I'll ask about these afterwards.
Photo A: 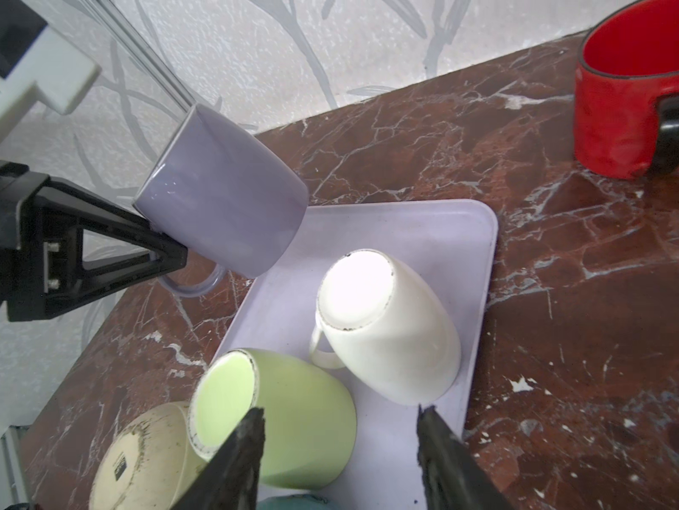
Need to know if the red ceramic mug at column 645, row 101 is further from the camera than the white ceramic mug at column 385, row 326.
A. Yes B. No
A
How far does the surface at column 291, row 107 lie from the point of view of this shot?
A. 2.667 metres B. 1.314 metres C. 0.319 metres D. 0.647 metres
D
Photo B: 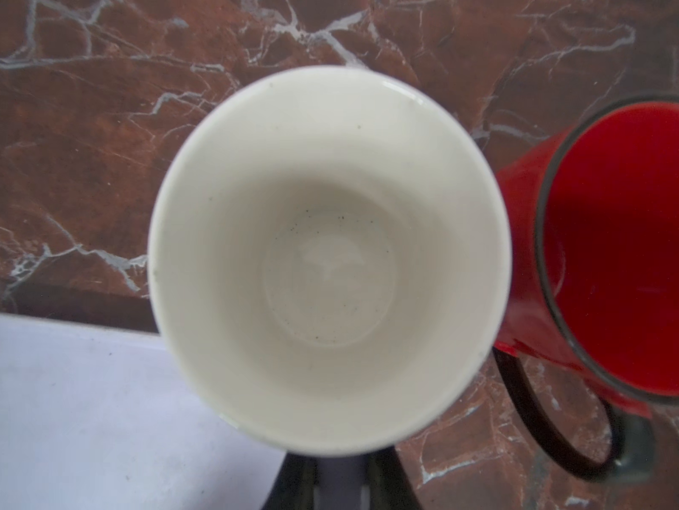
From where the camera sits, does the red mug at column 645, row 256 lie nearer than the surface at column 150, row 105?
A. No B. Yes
B
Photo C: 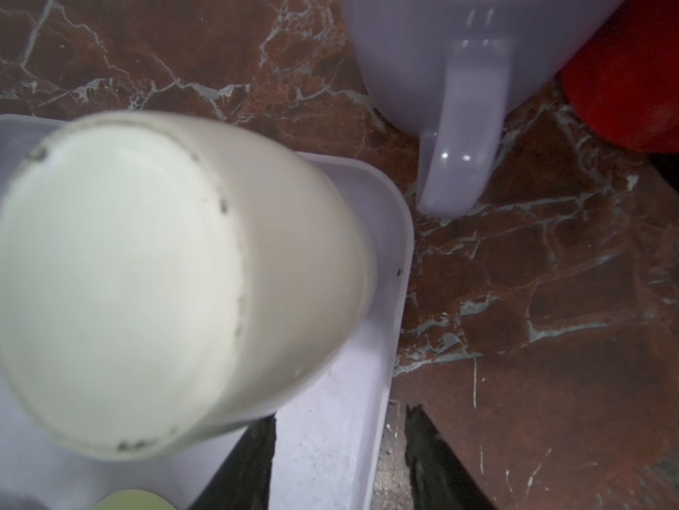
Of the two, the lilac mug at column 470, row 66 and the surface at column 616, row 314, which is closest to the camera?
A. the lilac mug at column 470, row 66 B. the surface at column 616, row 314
A
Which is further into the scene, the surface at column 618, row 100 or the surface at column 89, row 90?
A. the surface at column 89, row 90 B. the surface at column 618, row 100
A
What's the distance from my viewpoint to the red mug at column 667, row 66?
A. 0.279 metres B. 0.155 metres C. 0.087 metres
C
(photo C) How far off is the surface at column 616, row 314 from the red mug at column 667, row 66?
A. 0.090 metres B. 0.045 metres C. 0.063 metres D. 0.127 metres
A
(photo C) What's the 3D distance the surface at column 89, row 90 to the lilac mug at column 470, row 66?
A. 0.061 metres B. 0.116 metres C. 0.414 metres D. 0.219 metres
D
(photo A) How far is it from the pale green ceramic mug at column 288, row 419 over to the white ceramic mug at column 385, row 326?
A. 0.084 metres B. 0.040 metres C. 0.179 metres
A
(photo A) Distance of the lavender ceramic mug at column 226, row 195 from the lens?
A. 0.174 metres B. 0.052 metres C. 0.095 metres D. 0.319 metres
A
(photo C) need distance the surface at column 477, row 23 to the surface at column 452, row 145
0.023 metres
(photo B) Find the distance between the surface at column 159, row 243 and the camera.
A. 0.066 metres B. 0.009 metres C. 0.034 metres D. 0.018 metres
A
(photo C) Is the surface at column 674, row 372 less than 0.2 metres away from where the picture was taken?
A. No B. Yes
B
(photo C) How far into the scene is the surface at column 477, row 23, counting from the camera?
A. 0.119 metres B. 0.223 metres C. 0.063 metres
C
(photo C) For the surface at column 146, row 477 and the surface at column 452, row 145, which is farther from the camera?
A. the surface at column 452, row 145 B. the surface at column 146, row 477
B
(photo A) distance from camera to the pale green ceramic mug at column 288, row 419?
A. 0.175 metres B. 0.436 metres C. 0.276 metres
A
